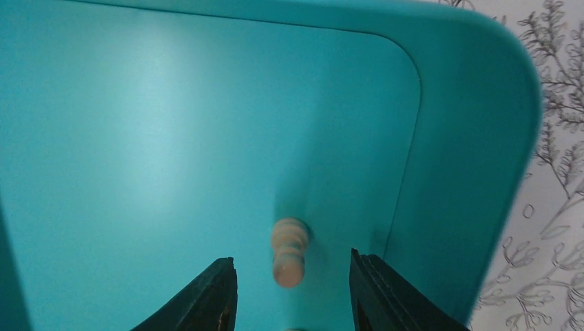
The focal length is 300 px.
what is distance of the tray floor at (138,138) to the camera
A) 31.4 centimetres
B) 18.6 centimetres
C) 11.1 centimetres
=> C) 11.1 centimetres
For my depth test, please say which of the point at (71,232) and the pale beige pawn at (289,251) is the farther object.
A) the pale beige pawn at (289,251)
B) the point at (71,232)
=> B) the point at (71,232)
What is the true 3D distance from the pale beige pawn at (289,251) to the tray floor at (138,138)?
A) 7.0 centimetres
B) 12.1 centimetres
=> A) 7.0 centimetres
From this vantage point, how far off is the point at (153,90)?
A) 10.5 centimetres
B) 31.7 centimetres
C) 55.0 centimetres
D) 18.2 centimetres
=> A) 10.5 centimetres
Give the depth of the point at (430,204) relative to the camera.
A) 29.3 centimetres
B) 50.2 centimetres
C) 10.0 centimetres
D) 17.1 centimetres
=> C) 10.0 centimetres
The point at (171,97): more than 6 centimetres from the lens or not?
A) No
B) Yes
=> B) Yes
